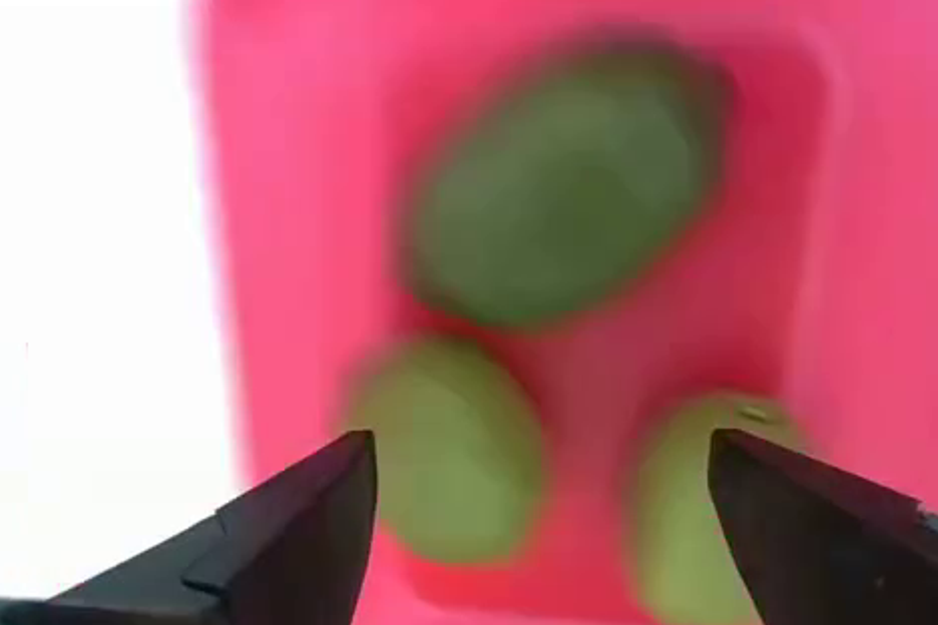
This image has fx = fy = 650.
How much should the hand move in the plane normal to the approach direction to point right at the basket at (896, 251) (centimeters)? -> right 9.0 cm and up 2.6 cm
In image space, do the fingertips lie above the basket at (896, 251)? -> no
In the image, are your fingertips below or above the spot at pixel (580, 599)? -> above
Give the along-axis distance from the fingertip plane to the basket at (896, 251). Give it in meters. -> 0.059 m
